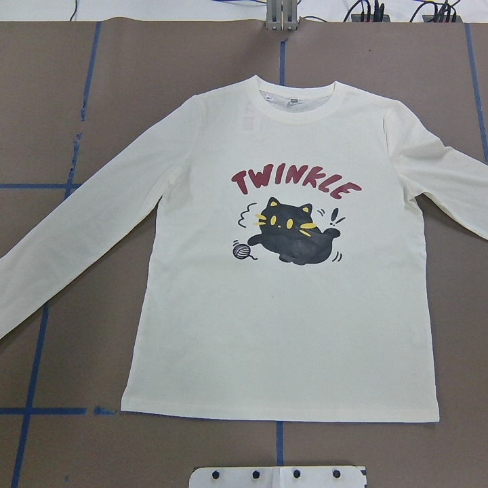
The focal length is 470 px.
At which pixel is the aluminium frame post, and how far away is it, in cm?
(281, 15), 98.9 cm
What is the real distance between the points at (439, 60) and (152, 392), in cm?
86.8
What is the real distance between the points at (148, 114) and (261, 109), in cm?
22.7
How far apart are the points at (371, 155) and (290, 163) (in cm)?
15.8
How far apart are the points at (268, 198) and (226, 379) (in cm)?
33.3
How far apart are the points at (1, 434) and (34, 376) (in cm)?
9.4
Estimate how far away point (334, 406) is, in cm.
75.8
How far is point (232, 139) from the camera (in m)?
0.930
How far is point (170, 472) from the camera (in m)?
0.724
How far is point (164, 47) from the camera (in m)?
1.021
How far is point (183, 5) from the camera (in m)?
1.201
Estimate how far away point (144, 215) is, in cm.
86.1
